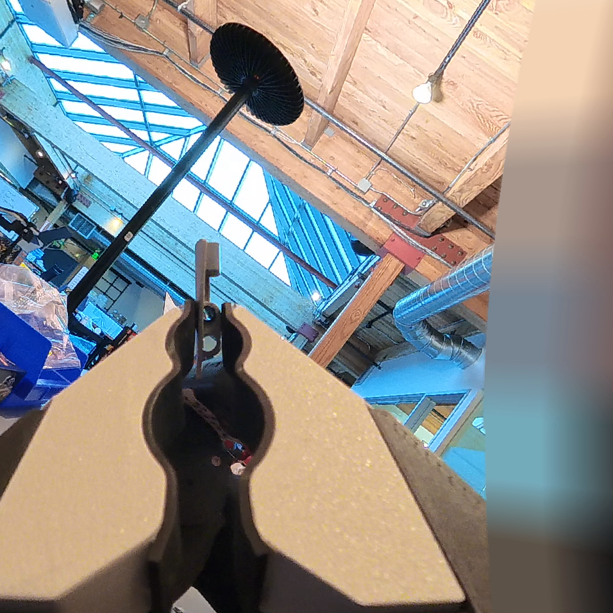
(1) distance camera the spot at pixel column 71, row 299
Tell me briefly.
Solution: 1654 millimeters.
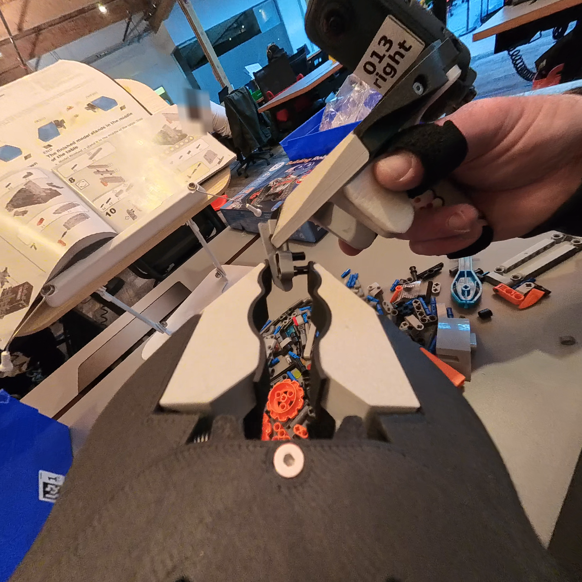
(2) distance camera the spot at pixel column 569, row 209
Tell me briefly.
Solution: 136 millimeters.
